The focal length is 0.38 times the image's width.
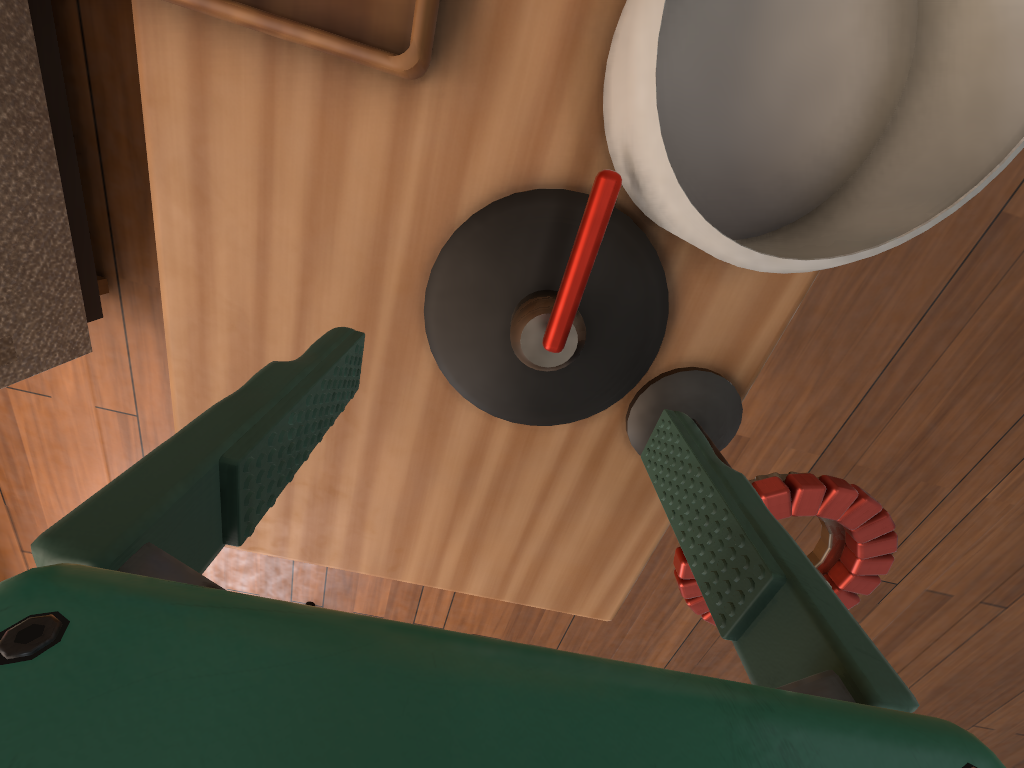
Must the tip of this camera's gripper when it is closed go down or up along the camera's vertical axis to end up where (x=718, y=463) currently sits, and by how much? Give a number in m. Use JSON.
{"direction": "down", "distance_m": 0.017}

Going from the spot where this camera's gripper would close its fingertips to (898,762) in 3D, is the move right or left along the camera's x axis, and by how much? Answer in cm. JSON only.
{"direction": "right", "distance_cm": 4.1}

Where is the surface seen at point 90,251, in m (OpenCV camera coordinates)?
(-1.076, -0.338, 1.062)

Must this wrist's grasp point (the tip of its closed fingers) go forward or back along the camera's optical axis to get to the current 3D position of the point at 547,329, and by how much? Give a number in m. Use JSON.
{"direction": "forward", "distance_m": 0.144}

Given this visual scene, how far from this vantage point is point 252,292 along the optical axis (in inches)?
14.22

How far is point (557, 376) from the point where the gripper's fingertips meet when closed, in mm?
233

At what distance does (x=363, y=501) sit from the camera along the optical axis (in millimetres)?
464

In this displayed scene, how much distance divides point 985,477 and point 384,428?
6.675 ft

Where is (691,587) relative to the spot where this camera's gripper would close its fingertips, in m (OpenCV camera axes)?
(0.111, 0.121, 0.112)

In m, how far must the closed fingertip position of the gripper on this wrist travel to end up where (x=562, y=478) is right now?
0.32

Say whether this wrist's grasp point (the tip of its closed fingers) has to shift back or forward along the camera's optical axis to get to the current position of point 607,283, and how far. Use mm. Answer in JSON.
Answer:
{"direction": "forward", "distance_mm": 192}

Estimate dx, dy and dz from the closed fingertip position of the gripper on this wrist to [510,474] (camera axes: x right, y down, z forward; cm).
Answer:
(-0.2, 9.1, 29.8)

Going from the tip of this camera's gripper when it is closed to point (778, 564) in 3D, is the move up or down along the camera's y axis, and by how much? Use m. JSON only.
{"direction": "down", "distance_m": 0.033}

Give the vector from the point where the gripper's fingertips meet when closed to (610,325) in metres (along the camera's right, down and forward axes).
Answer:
(0.084, -0.055, 0.208)

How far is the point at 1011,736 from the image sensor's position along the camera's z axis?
2146mm

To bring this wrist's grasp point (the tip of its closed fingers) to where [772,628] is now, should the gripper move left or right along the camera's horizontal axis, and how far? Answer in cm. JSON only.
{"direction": "right", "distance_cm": 5.4}

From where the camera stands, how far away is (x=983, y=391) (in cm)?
128.0

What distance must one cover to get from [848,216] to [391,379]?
381 millimetres

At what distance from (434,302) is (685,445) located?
26.4 cm

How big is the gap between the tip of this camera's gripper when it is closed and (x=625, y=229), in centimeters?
23.1
